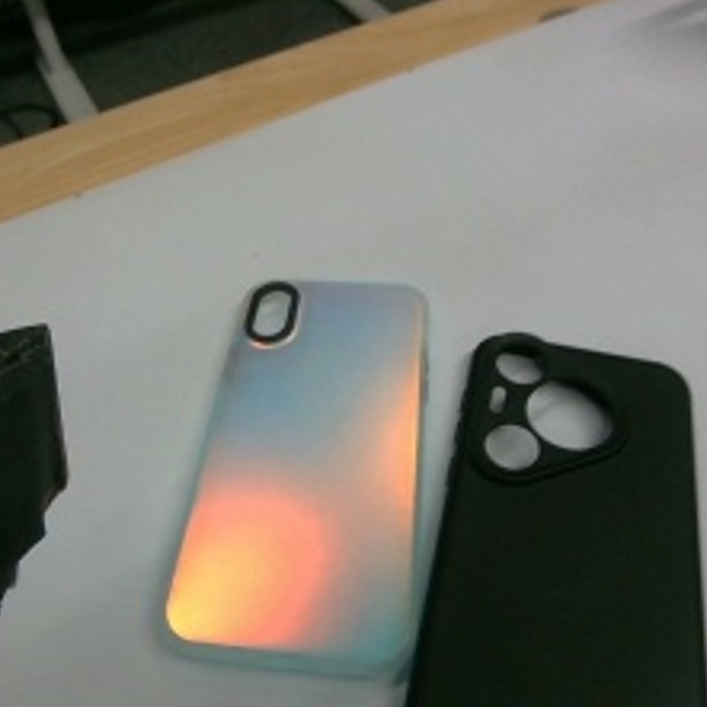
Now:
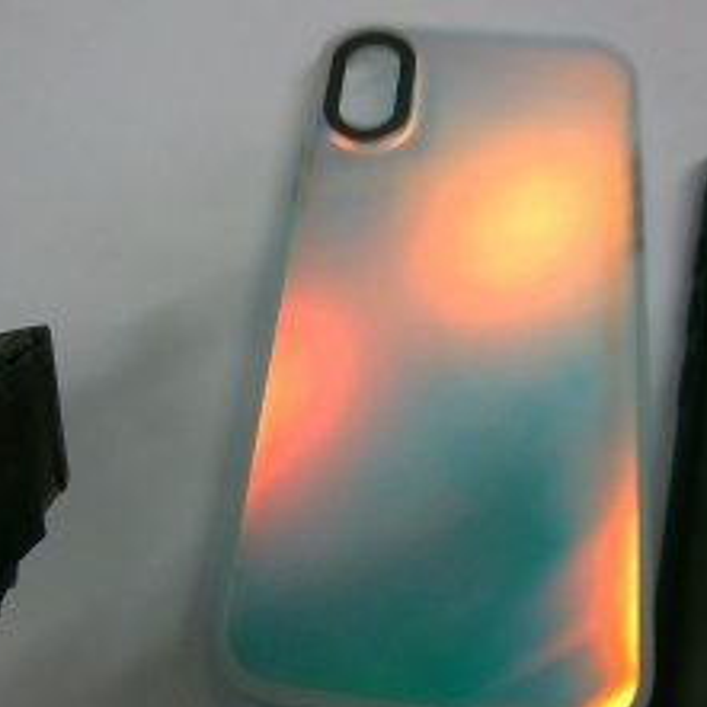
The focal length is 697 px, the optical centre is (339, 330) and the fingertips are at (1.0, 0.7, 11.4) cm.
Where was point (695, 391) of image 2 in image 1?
[453, 477]
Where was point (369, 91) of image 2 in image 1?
[271, 315]
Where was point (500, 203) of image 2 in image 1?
[344, 376]
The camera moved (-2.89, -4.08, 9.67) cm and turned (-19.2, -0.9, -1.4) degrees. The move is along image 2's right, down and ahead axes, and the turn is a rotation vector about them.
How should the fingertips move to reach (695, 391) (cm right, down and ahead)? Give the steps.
Match in image 1: (453, 477)
Lens distortion: small
Corrected for the turn = (453, 477) rotated by (19.2, 0.9, 1.4) degrees = (462, 244)
Shift in x = 462 - 695 = -233 px
Pixels from centre = 462 - 339 = 123 px
Depth = (focal length * move right - pixels from centre * move ahead) / shift = (697 * (-2.89) - 123 * 9.67) / (-233) = (-2014.33 - 1189.41) / (-233) = -3203.74 / (-233) = 13.7 cm
Right of the camera = (x - centre x) * depth / focal length = (695 - 339) * 13.7 / 697 = 7.0 cm
Down from the camera = (y - centre y) * depth / focal length = (391 - 330) * 13.7 / 697 = 1.2 cm
Offset = (right, down, depth) - fingertips = (7.0, 1.2, 13.7) - (1.0, 0.7, 11.4) = (6.0, 0.5, 2.3) cm
Is that point where the fingertips would close? no
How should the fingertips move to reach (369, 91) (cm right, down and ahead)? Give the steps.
Match in image 1: (271, 315)
Lens distortion: small
Corrected for the turn = (271, 315) rotated by (19.2, 0.9, 1.4) degrees = (281, 69)
Shift in x = 281 - 369 = -88 px
Pixels from centre = 281 - 339 = -58 px
Depth = (focal length * move right - pixels from centre * move ahead) / shift = (697 * (-2.89) - (-58) * 9.67) / (-88) = (-2014.33 - (-560.86)) / (-88) = -1453.47 / (-88) = 16.5 cm
Right of the camera = (x - centre x) * depth / focal length = (369 - 339) * 16.5 / 697 = 0.7 cm
Down from the camera = (y - centre y) * depth / focal length = (91 - 330) * 16.5 / 697 = -5.7 cm
Offset = (right, down, depth) - fingertips = (0.7, -5.7, 16.5) - (1.0, 0.7, 11.4) = (-0.3, -6.4, 5.1) cm
Is that point where the fingertips would close? no
